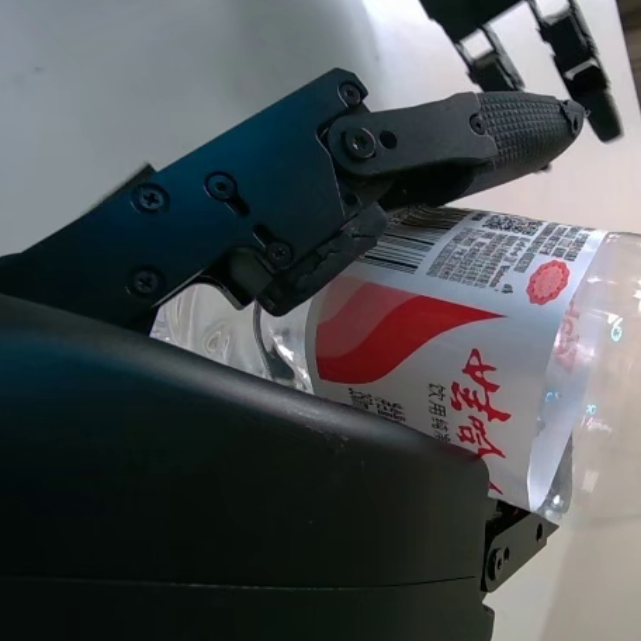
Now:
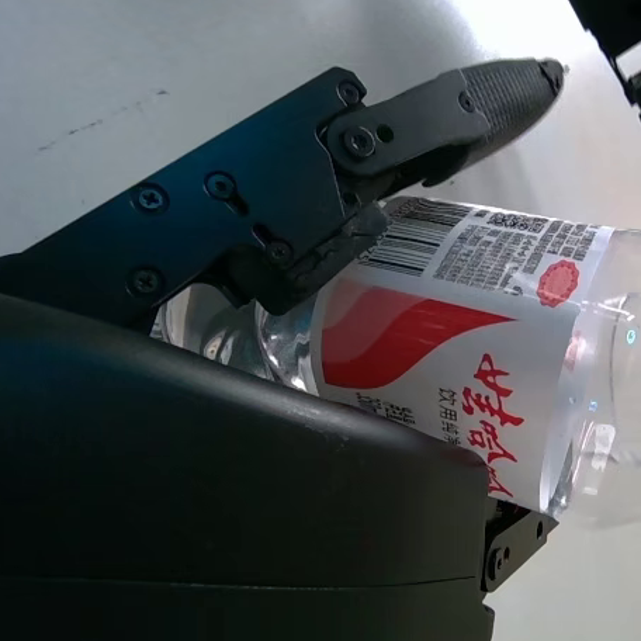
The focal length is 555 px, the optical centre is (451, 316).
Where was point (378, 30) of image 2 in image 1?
[238, 22]
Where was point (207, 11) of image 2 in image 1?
[79, 21]
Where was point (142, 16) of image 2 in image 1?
[23, 29]
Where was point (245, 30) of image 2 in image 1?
[114, 33]
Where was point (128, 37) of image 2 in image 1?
[12, 47]
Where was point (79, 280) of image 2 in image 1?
on the gripper
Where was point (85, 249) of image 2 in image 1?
on the gripper
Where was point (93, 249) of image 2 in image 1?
on the gripper
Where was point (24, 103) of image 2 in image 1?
out of view
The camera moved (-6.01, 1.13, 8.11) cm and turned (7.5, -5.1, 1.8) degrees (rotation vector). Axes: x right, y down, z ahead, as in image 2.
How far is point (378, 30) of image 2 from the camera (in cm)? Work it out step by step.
In image 1: (238, 22)
Lens distortion: small
Corrected for the turn = (238, 22) rotated by (-7.5, 5.1, -1.8) degrees = (296, 122)
Parallax in y = 122 - 30 = 92 px
Pixels from centre = 122 - 316 = -194 px
Depth = (focal length * move down - pixels from centre * move ahead) / parallax = (555 * 1.13 - (-194) * 8.11) / 92 = (627.15 - (-1573.34)) / 92 = 2200.49 / 92 = 23.9 cm
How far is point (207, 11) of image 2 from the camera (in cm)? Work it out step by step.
In image 1: (79, 21)
Lens distortion: small
Corrected for the turn = (79, 21) rotated by (-7.5, 5.1, -1.8) degrees = (157, 130)
Parallax in y = 130 - 11 = 119 px
Pixels from centre = 130 - 316 = -186 px
Depth = (focal length * move down - pixels from centre * move ahead) / parallax = (555 * 1.13 - (-186) * 8.11) / 119 = (627.15 - (-1508.46)) / 119 = 2135.61 / 119 = 17.9 cm
